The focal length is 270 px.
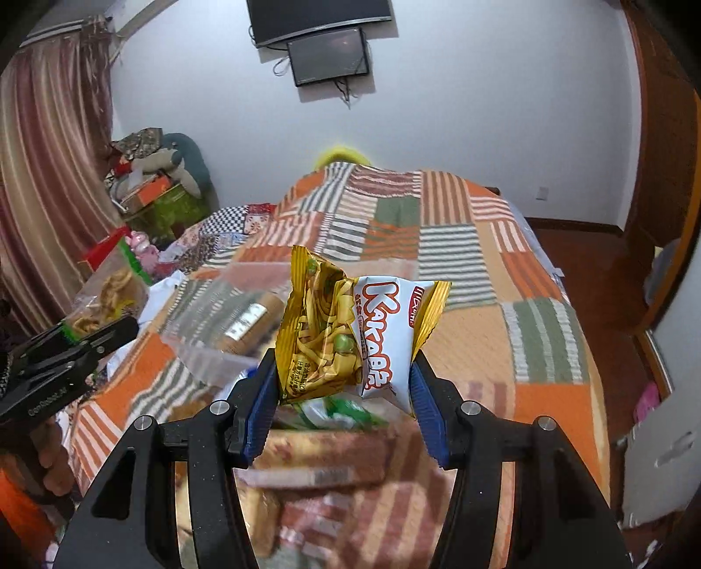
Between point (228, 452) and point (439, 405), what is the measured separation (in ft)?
0.215

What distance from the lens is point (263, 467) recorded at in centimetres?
14.3

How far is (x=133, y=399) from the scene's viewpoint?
0.261 meters

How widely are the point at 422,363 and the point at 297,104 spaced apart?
158.7 cm

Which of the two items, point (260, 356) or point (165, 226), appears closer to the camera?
point (260, 356)

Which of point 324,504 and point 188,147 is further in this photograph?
point 188,147

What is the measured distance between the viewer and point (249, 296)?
1.319ft

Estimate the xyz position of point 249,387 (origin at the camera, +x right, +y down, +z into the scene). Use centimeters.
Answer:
(-3.3, 3.4, 8.7)

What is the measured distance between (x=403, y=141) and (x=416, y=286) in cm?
149.1

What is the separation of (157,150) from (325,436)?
198.9 centimetres

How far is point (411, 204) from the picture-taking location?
24.26 inches

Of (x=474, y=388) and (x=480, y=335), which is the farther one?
(x=480, y=335)

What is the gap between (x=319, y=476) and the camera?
0.152 meters

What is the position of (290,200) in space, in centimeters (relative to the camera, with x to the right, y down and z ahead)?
(-16.8, -29.1, 83.1)

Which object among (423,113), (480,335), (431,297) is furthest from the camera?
(423,113)

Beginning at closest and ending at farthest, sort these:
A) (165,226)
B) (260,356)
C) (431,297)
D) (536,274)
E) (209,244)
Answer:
(431,297) → (260,356) → (536,274) → (209,244) → (165,226)

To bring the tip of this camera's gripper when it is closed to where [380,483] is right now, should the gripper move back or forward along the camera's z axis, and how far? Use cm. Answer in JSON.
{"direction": "forward", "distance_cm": 4.2}

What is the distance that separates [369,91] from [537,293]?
4.494 feet

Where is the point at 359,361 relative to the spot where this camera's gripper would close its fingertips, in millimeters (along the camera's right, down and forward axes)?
(5, -11, -32)

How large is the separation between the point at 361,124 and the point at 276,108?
0.499 metres

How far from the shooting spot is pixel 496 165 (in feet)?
4.231

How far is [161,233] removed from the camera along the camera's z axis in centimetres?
136.0

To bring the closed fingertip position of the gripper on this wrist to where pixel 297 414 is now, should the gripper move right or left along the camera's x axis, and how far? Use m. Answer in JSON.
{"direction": "left", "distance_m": 0.035}

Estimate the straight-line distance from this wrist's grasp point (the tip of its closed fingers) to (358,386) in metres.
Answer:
0.029

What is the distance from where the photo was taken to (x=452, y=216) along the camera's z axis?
56.0 centimetres

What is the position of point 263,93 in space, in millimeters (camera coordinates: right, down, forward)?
(-454, -1129, 1203)

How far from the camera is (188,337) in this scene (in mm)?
347
